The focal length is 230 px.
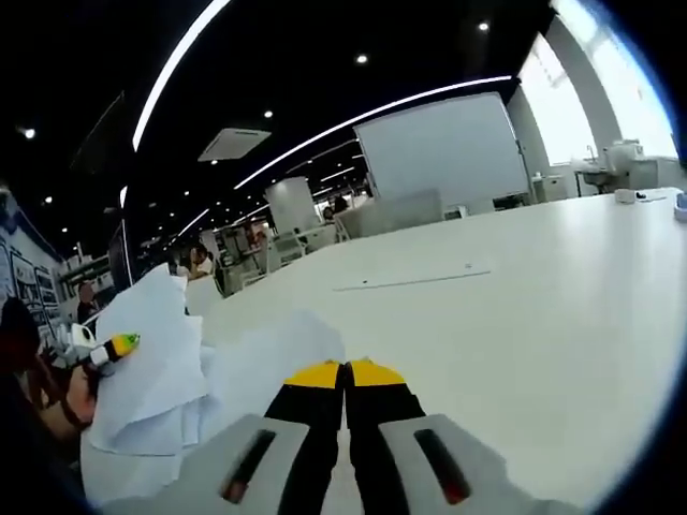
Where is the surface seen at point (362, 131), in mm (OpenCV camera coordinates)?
(102, -727, 1121)

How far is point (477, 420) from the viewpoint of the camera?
0.326 ft

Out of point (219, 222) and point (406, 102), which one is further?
point (219, 222)

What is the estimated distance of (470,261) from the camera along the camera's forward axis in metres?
0.366

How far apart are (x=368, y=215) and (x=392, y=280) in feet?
2.546

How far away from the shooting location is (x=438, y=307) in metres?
0.261

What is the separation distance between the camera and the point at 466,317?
21.9cm

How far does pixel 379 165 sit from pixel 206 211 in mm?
4974

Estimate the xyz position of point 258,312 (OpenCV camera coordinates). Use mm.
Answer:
(-185, 112, 455)

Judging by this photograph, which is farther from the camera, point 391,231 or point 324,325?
point 391,231

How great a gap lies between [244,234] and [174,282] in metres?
4.770

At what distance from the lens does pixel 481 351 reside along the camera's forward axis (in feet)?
0.524

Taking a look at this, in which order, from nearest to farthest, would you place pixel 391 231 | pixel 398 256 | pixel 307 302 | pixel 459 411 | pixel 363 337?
1. pixel 459 411
2. pixel 363 337
3. pixel 307 302
4. pixel 398 256
5. pixel 391 231

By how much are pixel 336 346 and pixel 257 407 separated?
0.380 feet

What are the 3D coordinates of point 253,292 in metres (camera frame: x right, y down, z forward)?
(-0.281, 0.099, 0.663)

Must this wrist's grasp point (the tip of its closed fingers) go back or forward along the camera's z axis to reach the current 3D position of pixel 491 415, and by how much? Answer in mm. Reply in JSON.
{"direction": "back", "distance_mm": 31}

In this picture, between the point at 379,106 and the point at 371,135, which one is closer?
the point at 371,135

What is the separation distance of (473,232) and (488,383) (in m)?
0.528

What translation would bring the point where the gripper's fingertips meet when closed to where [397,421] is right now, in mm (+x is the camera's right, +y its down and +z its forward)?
(6, -3, -69)

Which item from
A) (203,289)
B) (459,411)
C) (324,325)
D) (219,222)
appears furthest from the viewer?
(219,222)

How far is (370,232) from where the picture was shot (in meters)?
1.147

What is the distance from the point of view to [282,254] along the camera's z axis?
363.7 cm

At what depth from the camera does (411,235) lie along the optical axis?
786 millimetres

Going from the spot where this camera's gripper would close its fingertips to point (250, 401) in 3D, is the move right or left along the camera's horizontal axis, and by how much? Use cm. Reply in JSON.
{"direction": "left", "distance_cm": 10.4}

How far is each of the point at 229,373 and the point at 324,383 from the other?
0.733 feet

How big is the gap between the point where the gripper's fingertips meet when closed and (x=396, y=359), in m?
0.086

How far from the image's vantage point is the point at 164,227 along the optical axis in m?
4.471
